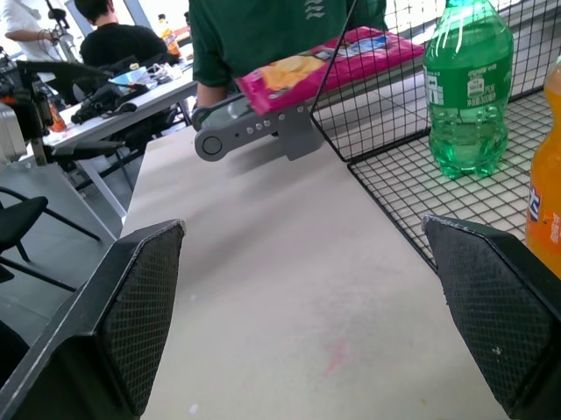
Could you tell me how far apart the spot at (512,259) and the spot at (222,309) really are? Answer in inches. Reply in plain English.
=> The spot at (512,259) and the spot at (222,309) are 9.1 in apart.
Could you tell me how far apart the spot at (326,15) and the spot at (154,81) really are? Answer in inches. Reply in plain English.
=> The spot at (326,15) and the spot at (154,81) are 36.7 in apart.
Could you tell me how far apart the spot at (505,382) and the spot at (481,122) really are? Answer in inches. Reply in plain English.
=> The spot at (505,382) and the spot at (481,122) are 10.0 in apart.
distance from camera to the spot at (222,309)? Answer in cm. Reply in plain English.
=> The distance from the camera to the spot at (222,309) is 26.8 cm.
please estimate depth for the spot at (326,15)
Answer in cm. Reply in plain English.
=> The range from the camera to the spot at (326,15) is 71.7 cm.
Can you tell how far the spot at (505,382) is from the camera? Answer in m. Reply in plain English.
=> In camera coordinates, the spot at (505,382) has a depth of 0.068 m.
